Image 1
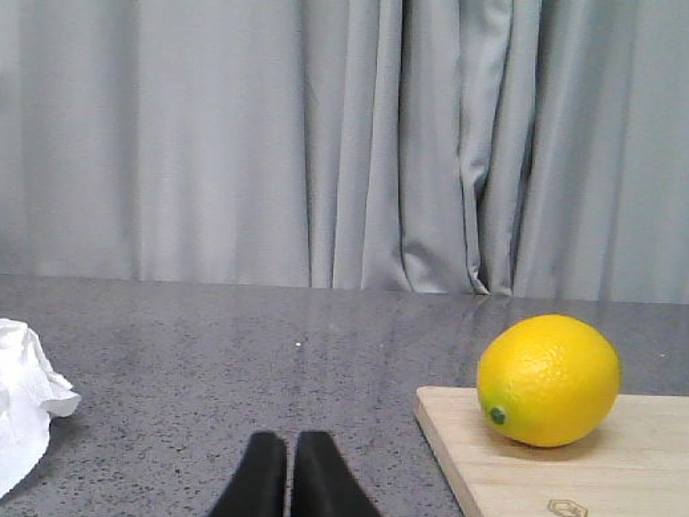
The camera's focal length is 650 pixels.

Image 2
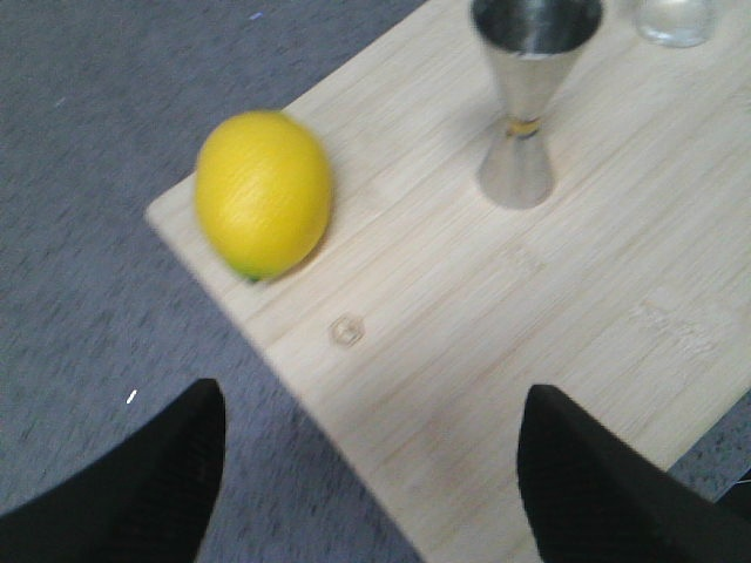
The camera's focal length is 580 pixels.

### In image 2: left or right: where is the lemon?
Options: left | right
left

